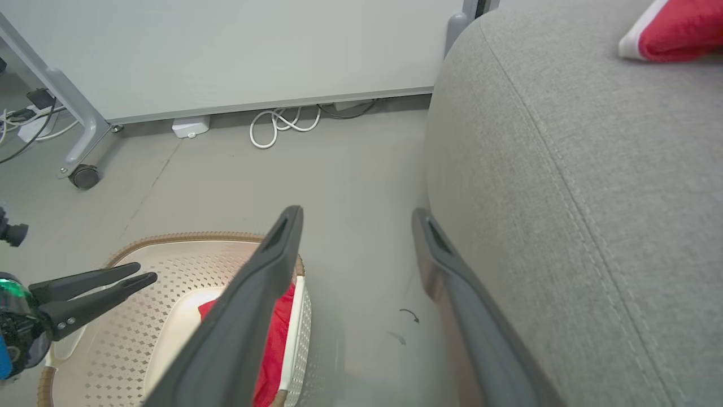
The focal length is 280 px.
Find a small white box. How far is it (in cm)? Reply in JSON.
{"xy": [190, 126], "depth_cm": 77.6}
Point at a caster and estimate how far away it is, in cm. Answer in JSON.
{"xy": [85, 176], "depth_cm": 68.5}
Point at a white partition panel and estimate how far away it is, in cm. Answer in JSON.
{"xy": [225, 51], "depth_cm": 61.2}
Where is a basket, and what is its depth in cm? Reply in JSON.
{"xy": [187, 239], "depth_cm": 38.2}
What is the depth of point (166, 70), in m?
0.64
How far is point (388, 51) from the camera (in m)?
0.61
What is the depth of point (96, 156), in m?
0.78
